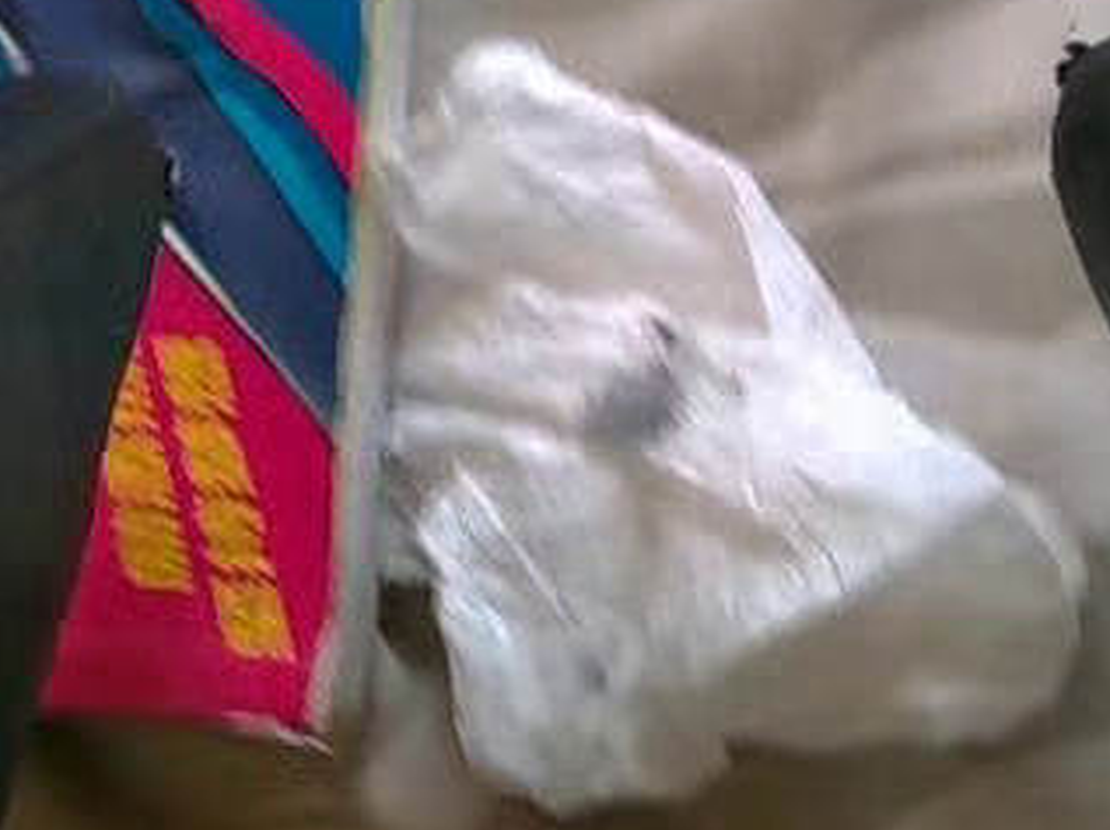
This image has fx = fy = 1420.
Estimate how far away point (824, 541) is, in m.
0.104
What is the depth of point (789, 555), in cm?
10.5
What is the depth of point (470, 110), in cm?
12.8
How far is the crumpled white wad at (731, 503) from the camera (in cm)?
11.9
